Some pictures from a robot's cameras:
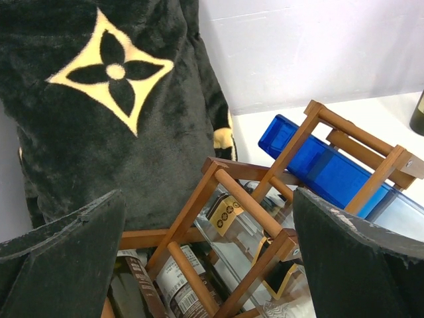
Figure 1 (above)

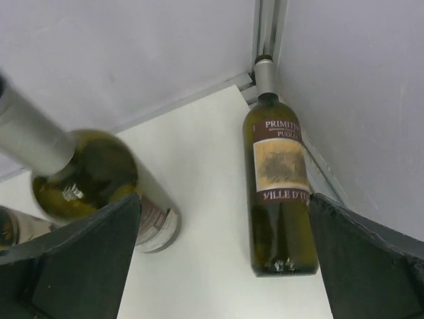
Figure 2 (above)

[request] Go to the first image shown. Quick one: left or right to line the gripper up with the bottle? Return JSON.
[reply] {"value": "left"}
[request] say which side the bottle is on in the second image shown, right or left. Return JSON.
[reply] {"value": "right"}
